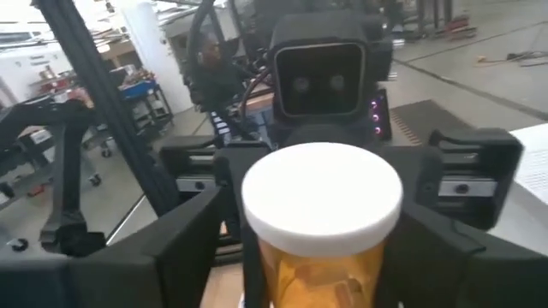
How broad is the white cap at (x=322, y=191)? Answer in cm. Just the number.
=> 3.7
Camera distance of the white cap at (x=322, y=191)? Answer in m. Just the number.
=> 0.068
